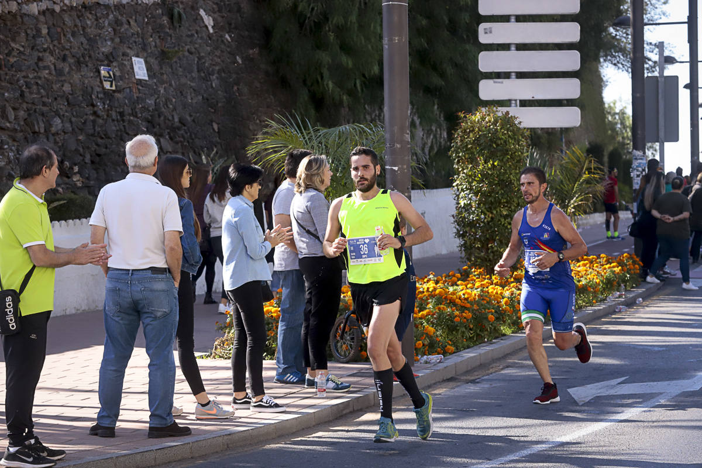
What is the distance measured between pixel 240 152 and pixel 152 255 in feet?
46.3

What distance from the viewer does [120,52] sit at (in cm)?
1695

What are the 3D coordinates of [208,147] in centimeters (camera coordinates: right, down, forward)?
(-288, -174, 1941)

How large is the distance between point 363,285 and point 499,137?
8277 mm

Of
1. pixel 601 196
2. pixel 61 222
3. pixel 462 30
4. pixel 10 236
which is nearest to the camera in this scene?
pixel 10 236

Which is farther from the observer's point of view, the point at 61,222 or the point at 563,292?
the point at 61,222

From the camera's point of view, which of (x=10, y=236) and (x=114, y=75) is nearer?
(x=10, y=236)

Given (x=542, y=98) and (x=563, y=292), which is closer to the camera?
(x=563, y=292)

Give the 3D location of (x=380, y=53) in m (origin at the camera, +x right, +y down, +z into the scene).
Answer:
(0.63, -3.87, 20.61)

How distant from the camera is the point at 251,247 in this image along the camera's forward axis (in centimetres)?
706

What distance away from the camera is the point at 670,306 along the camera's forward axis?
45.0 feet

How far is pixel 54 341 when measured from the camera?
35.7 ft

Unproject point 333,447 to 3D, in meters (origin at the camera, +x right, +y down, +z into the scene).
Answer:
(-0.12, 1.45, 6.50)

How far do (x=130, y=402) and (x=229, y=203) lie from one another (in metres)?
1.78

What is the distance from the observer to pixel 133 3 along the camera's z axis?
17.5 m

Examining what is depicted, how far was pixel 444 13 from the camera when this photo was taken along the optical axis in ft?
72.1

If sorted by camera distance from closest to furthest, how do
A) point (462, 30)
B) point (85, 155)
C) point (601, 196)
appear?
point (85, 155) → point (601, 196) → point (462, 30)

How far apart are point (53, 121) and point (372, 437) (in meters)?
10.4

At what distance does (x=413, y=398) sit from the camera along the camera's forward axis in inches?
257

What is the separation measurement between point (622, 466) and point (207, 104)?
15098 mm

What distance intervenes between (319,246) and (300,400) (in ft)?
4.03

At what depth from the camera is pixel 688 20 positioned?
28.3m

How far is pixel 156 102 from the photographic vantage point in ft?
58.8
